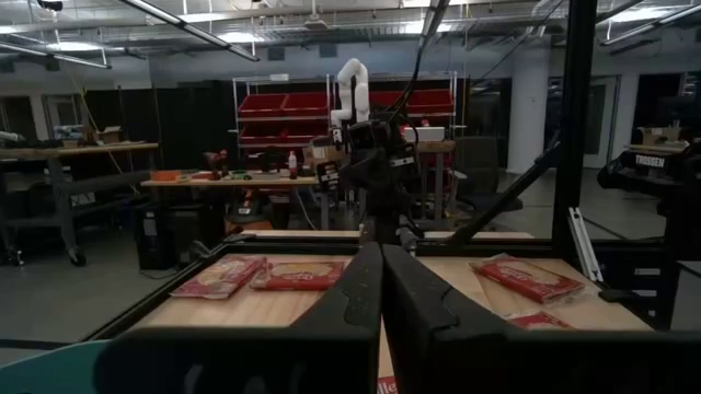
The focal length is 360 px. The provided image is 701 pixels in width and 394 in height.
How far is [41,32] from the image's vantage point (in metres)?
4.089

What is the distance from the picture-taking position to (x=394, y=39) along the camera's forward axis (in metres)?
4.747

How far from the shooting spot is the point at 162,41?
4425 millimetres

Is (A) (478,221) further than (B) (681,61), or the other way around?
(B) (681,61)

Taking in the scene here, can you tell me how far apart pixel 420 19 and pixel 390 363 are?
4589 millimetres

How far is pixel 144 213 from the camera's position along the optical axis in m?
2.978

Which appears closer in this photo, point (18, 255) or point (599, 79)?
point (18, 255)

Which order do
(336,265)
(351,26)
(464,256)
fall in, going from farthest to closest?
(351,26) > (464,256) > (336,265)

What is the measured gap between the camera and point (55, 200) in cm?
313.6

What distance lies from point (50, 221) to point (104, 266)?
66.2 cm

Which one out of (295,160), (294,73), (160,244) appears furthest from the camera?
(294,73)

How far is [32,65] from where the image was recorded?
411.7 centimetres

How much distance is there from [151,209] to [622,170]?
3.170 metres

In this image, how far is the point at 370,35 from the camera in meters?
4.609

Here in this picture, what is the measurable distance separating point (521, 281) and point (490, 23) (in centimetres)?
472.2

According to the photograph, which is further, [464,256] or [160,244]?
[160,244]

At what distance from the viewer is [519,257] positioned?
74.5 centimetres

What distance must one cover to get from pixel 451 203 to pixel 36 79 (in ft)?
16.085

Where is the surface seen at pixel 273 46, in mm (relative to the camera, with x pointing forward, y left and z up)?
(4643, 1046, 2026)

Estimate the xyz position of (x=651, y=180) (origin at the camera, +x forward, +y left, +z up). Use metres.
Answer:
(0.744, -0.632, 0.043)

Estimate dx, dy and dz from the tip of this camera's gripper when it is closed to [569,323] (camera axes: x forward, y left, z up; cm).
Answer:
(38.2, -29.2, -15.3)

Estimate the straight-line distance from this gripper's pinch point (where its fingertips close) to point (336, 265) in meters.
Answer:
0.595

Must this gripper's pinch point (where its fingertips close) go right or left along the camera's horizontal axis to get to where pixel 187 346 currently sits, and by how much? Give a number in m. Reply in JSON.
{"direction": "left", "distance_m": 0.026}

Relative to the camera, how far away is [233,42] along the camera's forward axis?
174.07 inches

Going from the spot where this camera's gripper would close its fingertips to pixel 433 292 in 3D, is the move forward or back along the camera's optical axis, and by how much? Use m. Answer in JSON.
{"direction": "back", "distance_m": 0.037}

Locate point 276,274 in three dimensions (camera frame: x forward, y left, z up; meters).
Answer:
(0.654, 0.141, -0.136)

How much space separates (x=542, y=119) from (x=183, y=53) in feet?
15.788
